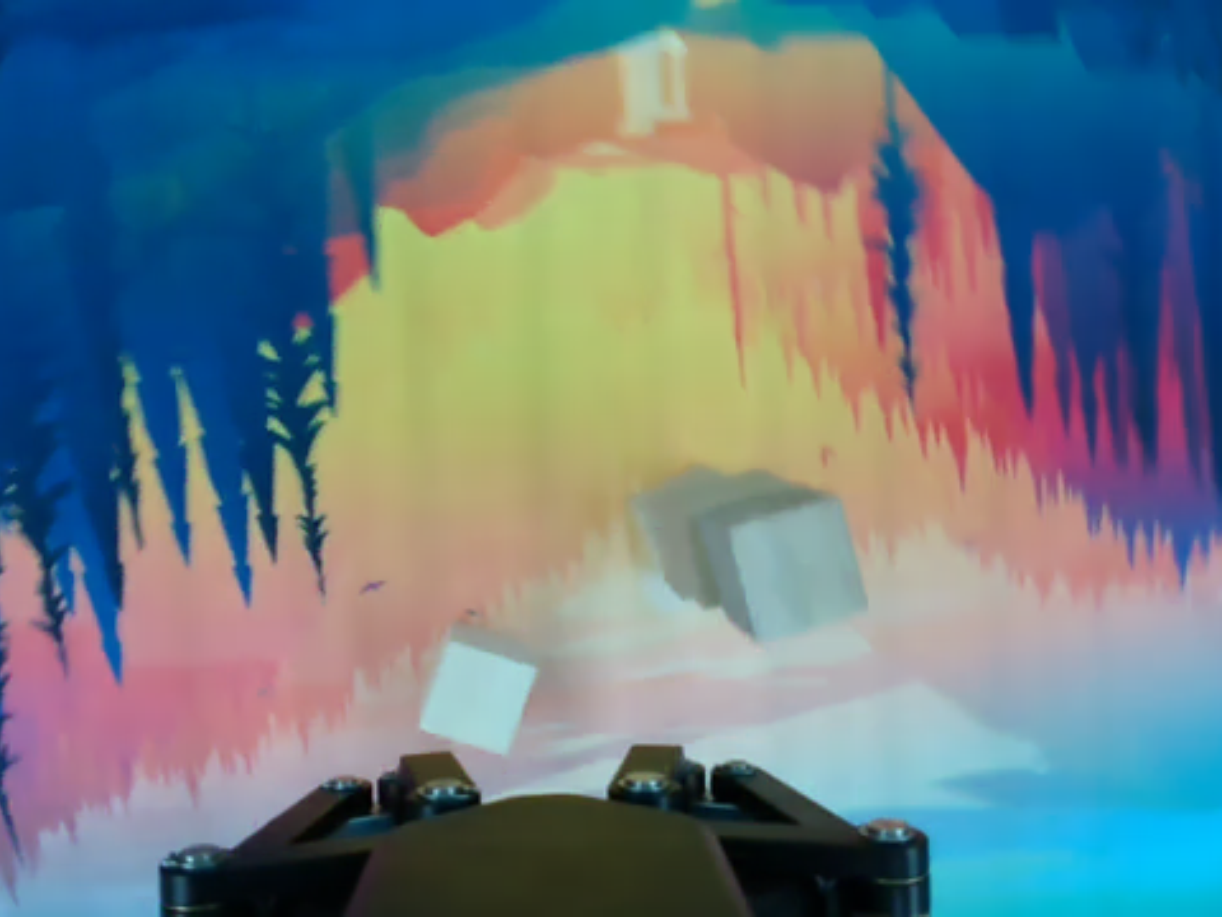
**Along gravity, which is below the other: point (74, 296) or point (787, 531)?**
Of point (74, 296) and point (787, 531), point (74, 296) is lower.

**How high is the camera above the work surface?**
The lens's height over the work surface is 387 mm.

